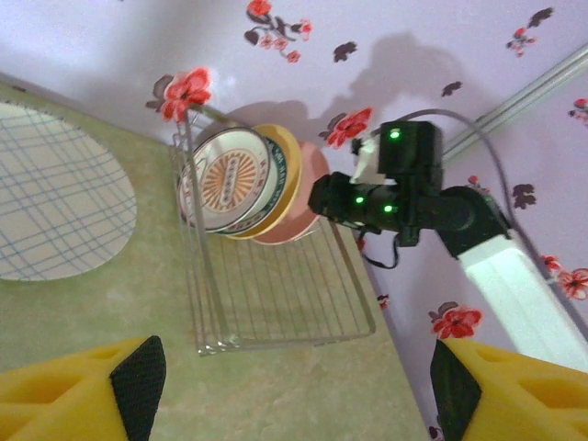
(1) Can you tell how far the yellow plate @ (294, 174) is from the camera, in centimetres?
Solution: The depth is 54.7 centimetres.
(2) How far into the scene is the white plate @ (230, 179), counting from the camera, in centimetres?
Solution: Close to 57.2 centimetres.
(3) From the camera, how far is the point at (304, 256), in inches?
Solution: Around 30.6 inches.
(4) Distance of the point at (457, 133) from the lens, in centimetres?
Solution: Depth: 85.8 centimetres.
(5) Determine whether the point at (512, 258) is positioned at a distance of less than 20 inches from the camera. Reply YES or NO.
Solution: YES
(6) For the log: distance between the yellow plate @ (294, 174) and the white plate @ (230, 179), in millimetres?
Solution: It's about 105 millimetres.
